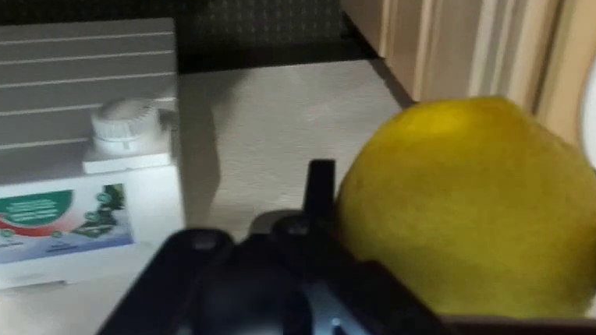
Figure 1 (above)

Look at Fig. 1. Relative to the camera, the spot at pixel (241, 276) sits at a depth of 115 mm.
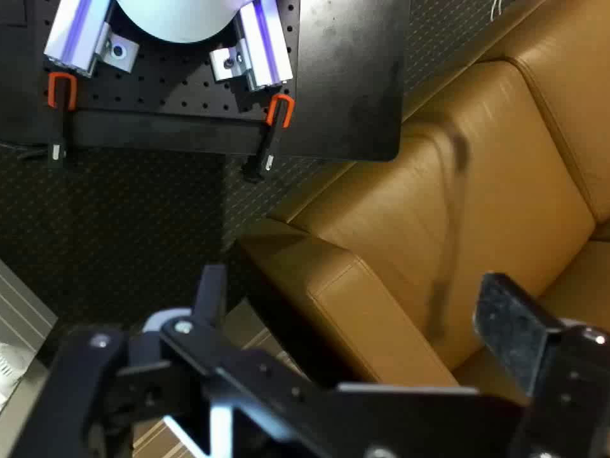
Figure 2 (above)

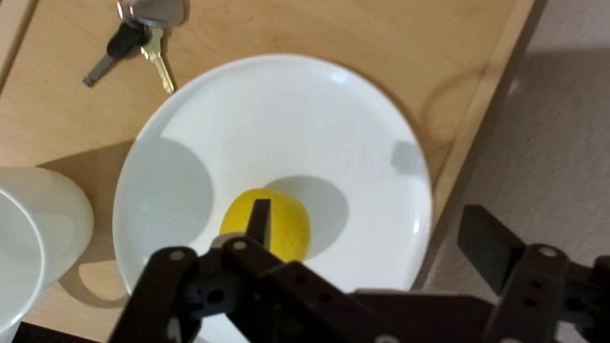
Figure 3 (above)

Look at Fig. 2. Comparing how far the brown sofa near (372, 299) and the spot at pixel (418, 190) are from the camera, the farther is the spot at pixel (418, 190).
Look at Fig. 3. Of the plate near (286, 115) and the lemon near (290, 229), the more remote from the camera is the plate.
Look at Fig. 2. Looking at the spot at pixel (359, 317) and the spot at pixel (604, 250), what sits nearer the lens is the spot at pixel (359, 317).
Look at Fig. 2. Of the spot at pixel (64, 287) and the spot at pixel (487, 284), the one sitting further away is the spot at pixel (64, 287).
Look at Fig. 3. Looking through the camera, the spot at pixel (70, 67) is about 262 mm away.
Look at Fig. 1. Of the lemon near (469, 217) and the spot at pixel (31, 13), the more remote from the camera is the spot at pixel (31, 13).
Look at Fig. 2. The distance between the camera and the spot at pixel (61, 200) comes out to 1214 mm.
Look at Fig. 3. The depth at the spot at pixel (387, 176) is 315 mm.
